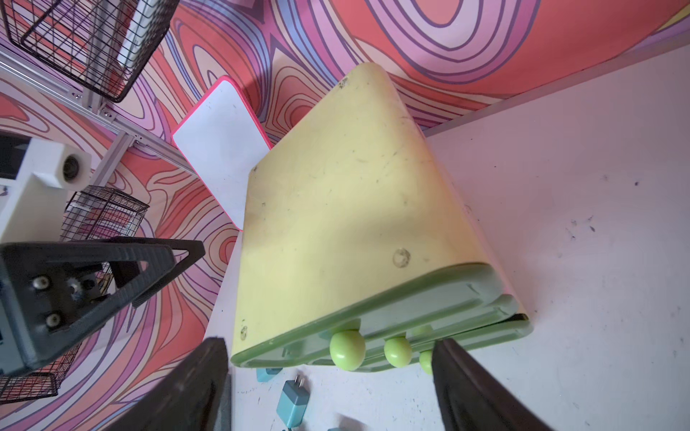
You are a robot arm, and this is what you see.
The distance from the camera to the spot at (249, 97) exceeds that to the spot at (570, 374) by 0.276 metres.
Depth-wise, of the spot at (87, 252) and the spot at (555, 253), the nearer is the spot at (87, 252).
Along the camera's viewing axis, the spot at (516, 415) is 0.060 metres out.
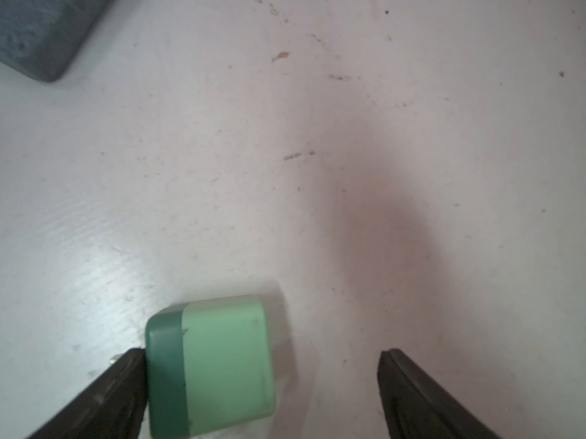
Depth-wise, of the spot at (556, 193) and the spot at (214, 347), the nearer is the spot at (214, 347).
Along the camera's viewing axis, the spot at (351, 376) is 0.124 metres out.
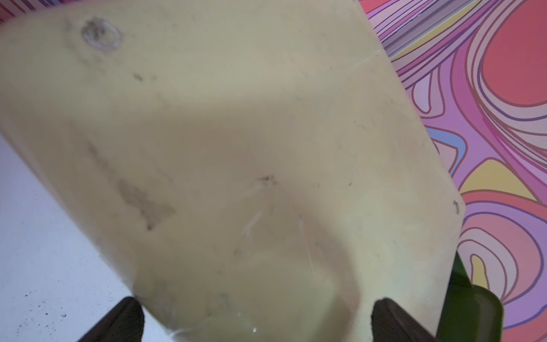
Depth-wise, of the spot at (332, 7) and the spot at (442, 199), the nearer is the spot at (332, 7).
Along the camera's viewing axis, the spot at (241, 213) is 0.084 metres out.
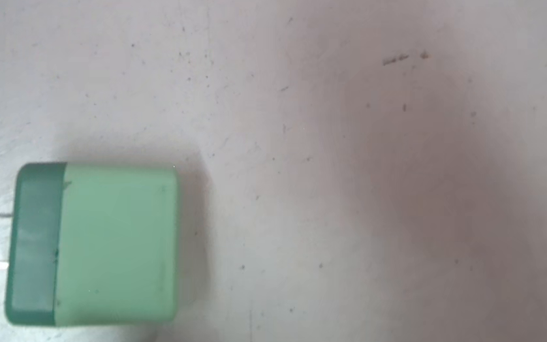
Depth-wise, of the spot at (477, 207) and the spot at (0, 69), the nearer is the spot at (0, 69).
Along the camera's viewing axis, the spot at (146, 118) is 0.144 metres out.
